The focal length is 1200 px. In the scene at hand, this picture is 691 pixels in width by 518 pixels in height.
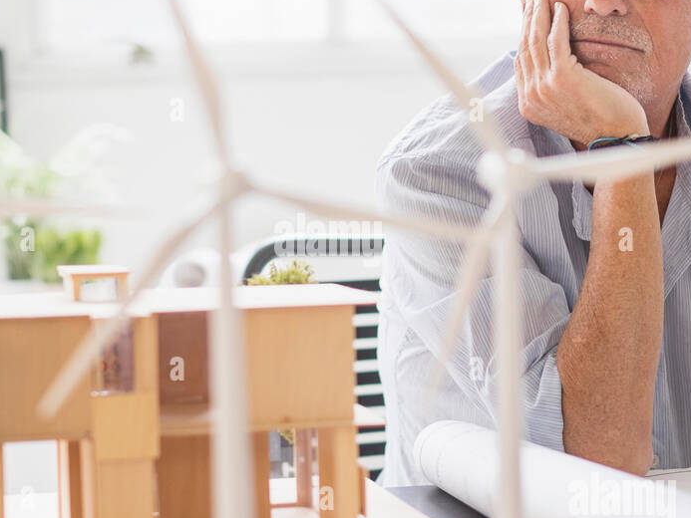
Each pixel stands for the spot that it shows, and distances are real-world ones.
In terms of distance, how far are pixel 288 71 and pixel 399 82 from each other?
37 centimetres

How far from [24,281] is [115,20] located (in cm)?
91

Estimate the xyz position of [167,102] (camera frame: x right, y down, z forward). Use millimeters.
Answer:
(-565, -496, 3806)

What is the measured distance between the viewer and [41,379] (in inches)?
28.5

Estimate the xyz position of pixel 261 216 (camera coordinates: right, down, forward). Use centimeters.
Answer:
(-27, -13, 380)

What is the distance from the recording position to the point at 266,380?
0.76m

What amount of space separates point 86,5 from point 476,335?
282 centimetres

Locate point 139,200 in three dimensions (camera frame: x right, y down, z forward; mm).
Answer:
(-641, -181, 3725)

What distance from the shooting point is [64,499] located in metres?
0.82

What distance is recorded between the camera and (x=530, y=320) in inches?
49.7

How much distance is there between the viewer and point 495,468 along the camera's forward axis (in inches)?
34.8

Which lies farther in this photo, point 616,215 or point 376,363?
point 376,363

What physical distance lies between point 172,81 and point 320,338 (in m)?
3.17

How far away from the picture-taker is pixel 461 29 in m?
4.04

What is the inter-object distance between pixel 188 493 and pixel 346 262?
1.78 m

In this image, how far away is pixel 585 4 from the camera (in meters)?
1.41

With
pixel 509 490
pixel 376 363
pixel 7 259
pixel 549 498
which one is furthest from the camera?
pixel 7 259

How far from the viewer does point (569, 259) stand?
138 cm

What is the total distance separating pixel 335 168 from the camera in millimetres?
3924

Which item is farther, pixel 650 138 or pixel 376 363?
pixel 376 363

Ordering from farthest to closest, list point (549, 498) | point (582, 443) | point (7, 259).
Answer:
1. point (7, 259)
2. point (582, 443)
3. point (549, 498)

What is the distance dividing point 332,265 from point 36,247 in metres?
1.16

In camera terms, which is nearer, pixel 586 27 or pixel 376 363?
pixel 586 27
